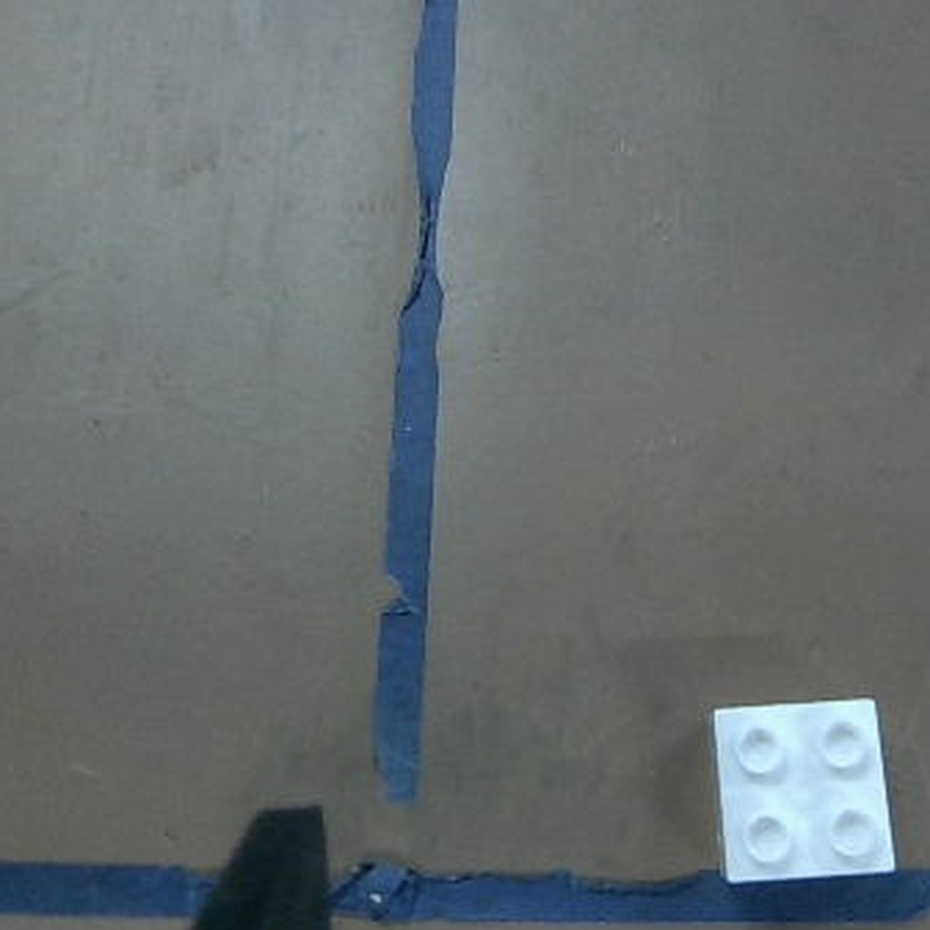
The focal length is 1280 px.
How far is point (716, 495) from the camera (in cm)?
28.2
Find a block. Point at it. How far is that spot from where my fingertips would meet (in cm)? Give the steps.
Where the fingertips would meet: pixel (712, 843), depth ≈ 16.0 cm
Block: pixel (804, 765), depth ≈ 24.5 cm
Ahead = object depth − fingertip depth = 24.5 − 16.0 = 8.5 cm
Right of the fingertips ≈ 2.3 cm
Down from the fingertips ≈ 1.7 cm
Distance = √(ahead² + right² + down²) = √(8.5² + 2.3² + 1.7²) = 9.0 cm
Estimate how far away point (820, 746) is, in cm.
24.4
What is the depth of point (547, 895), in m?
0.258
